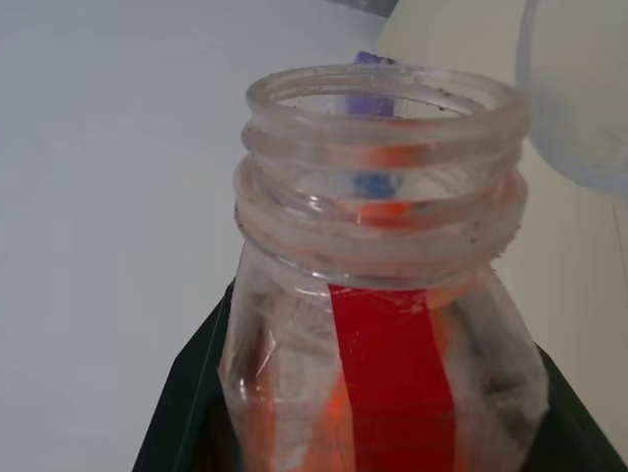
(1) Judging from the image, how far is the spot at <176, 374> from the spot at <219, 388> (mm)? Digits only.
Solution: 8
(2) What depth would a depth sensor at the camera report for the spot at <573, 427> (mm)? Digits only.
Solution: 64
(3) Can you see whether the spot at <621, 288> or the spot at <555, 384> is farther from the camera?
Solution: spot at <621, 288>
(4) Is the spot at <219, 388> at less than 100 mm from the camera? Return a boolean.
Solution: true
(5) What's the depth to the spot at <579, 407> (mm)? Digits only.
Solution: 68
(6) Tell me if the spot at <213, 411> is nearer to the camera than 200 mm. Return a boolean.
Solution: true
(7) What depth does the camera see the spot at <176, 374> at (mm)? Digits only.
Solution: 67
